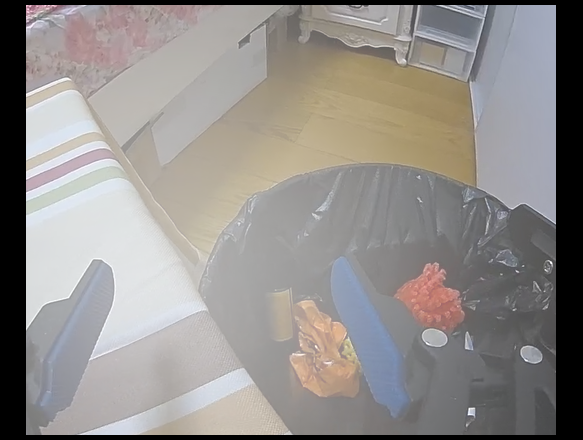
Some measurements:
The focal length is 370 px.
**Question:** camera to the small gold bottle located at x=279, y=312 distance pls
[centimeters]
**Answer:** 30.1 cm

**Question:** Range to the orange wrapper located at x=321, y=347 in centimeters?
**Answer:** 28.1 cm

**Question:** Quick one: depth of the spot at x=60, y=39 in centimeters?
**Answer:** 47.9 cm

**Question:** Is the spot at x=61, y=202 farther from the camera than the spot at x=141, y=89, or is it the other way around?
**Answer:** the spot at x=141, y=89

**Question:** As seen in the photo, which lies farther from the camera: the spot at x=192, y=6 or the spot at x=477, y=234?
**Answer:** the spot at x=192, y=6

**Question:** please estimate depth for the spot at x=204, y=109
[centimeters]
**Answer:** 111.8 cm

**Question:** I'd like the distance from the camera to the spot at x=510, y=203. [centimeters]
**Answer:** 76.1 cm

